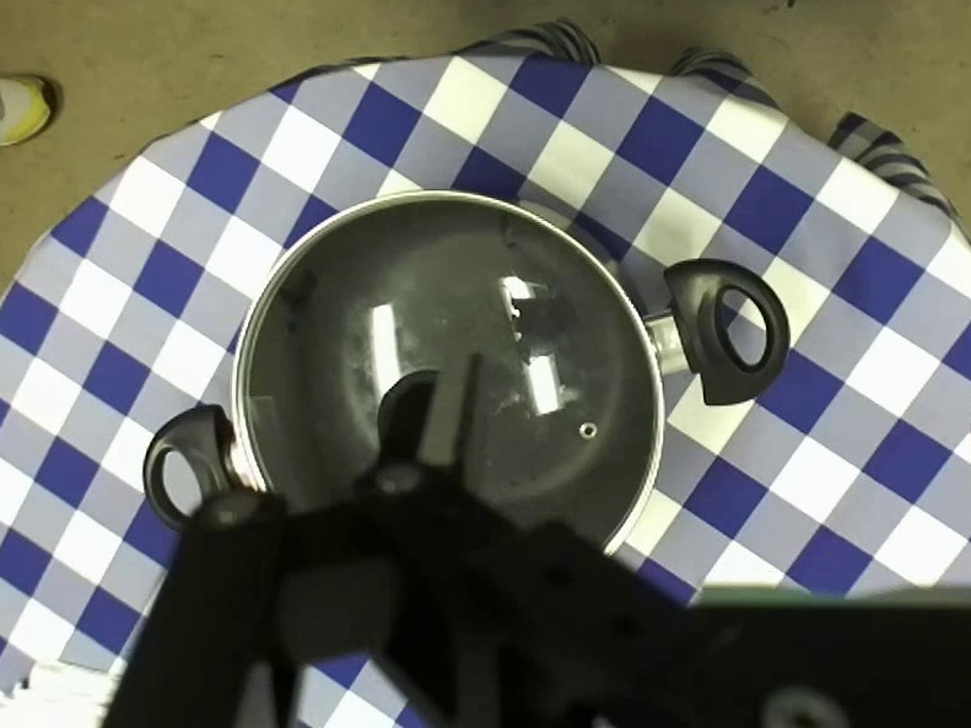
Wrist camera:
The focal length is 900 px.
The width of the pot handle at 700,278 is 2.2 inches.
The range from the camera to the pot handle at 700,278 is 18.7 inches.
